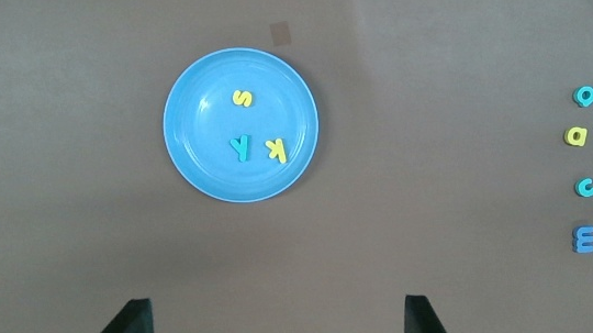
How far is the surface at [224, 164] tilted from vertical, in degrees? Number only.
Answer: 88
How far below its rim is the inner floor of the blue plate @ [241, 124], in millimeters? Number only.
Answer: 17
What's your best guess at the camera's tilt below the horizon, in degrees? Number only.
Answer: 81
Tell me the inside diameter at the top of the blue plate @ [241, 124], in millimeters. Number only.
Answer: 188
